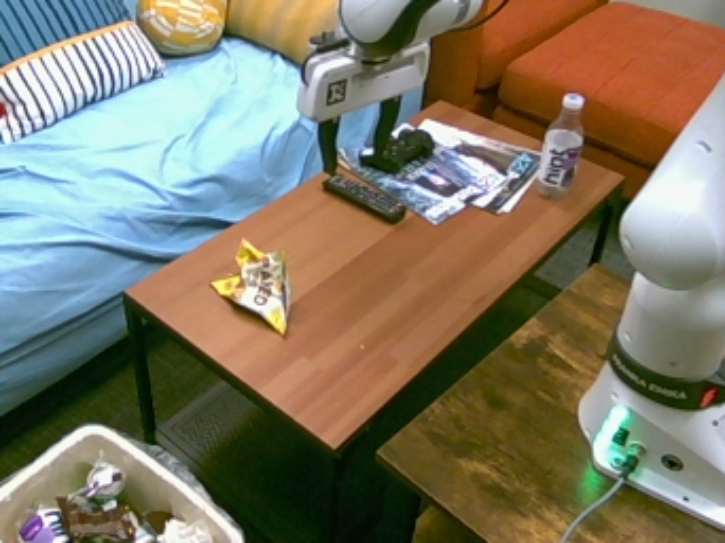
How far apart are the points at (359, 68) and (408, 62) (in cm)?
8.9
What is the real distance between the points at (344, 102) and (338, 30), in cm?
9.0
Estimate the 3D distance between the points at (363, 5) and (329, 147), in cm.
26.6
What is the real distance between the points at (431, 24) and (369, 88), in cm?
19.1
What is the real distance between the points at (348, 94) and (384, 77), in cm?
6.1
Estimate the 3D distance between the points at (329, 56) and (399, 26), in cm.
17.5
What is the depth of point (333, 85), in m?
1.04
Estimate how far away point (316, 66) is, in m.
1.01
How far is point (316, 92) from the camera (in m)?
1.02
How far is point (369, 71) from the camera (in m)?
1.07
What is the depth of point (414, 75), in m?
1.12
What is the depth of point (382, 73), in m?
1.08
